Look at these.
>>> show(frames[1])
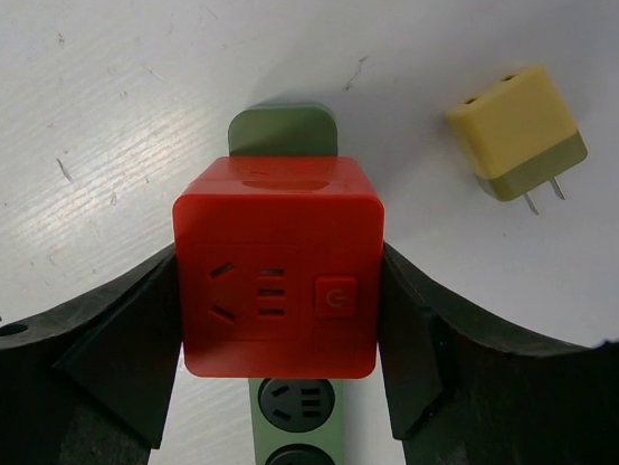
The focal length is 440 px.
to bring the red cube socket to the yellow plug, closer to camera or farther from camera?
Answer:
Farther
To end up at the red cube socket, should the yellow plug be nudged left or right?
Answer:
Left
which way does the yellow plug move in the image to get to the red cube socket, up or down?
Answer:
Down
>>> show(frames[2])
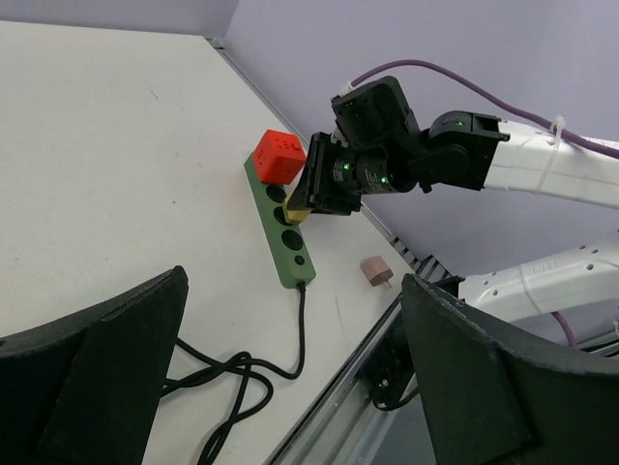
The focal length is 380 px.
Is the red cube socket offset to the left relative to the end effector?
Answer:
Yes
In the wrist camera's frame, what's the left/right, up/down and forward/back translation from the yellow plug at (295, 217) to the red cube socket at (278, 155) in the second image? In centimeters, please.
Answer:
Left by 2.6 cm / up by 9.3 cm / forward by 0.0 cm
